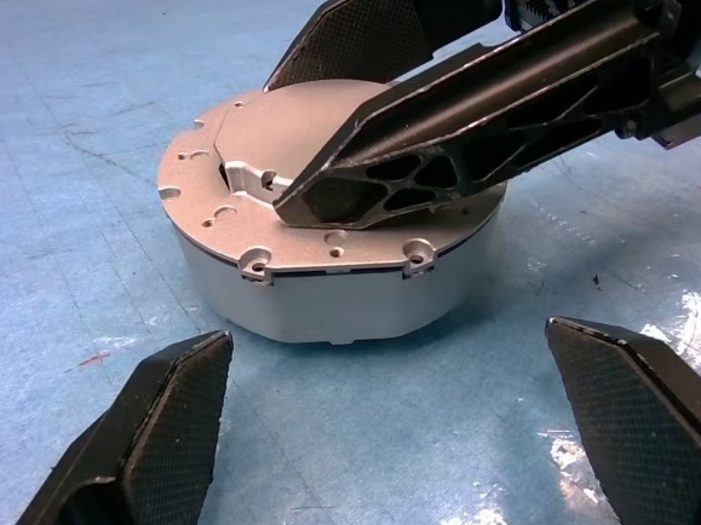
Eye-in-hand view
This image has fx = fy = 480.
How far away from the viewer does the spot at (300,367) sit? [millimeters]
approximately 124 mm
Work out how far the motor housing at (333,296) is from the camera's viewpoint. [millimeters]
approximately 106 mm
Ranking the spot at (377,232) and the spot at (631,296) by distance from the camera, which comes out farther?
the spot at (631,296)
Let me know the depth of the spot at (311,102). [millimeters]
approximately 135 mm
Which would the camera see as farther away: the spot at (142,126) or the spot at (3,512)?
the spot at (142,126)
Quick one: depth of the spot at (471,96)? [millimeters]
approximately 85 mm
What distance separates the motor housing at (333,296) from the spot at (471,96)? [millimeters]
approximately 50 mm
